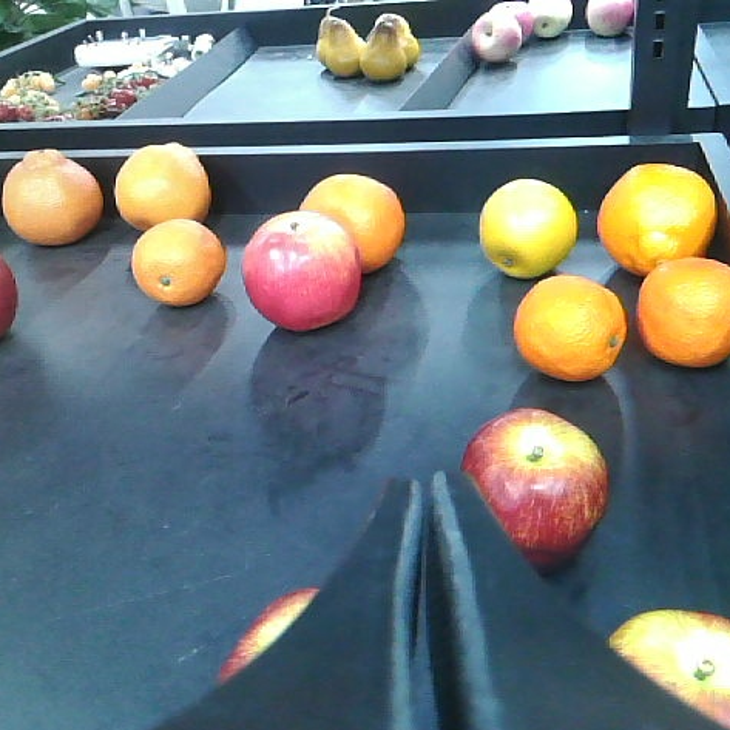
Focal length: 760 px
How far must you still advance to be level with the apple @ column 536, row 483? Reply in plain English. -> The apple @ column 536, row 483: 20.4 centimetres.
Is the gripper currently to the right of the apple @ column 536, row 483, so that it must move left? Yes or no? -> no
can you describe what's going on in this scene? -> a dark gripper is reaching over a black display tray with apples and orange citrus fruit spread around on it. behind it there's another divided tray holding pears, more pale pink fruit and some small red and yellow items. there's a bit of greenery in the top left corner.
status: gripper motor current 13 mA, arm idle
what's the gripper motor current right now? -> the gripper motor current is 13 mA.
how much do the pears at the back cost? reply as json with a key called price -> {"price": "can't tell from the photo"}
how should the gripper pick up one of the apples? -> close around its sides gently and evenly so it doesn't get bruised.
